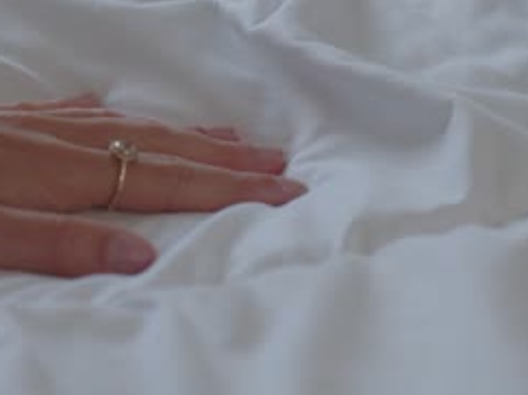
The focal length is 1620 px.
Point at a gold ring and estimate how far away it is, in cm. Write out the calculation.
Pixel: (122, 166)
Endpoints: (111, 209), (124, 142)
Apparent size = √((124 - 111)² + (209 - 142)²) = 68 px
Actual size ≈ 2.0 cm
Depth = focal length × actual size / apparent size = 1620 × 2.0 / 68 = 47.6 cm
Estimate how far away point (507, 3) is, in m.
0.517
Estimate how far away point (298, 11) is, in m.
0.506
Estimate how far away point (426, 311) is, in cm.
39.8
